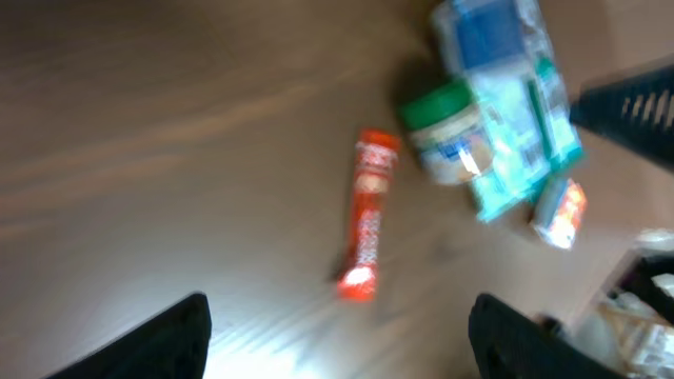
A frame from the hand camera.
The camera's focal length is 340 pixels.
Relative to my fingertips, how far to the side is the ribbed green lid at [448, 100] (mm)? 92 mm right
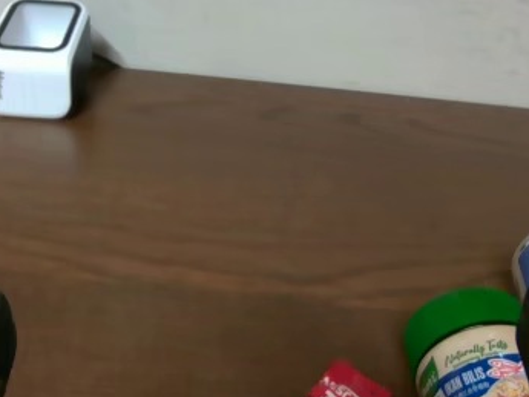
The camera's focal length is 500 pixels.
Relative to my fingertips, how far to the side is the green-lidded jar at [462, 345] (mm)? 93 mm right
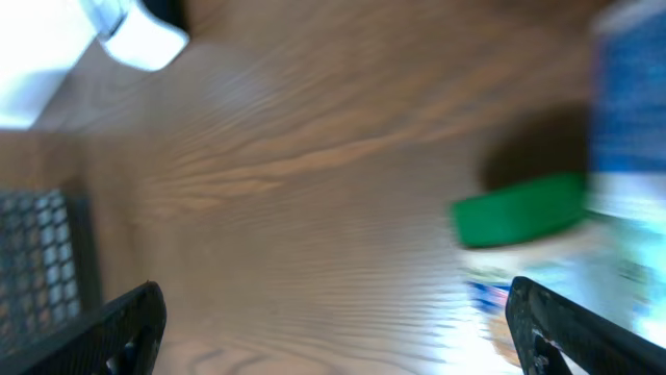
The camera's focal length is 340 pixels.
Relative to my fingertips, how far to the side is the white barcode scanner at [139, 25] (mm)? 209 mm left
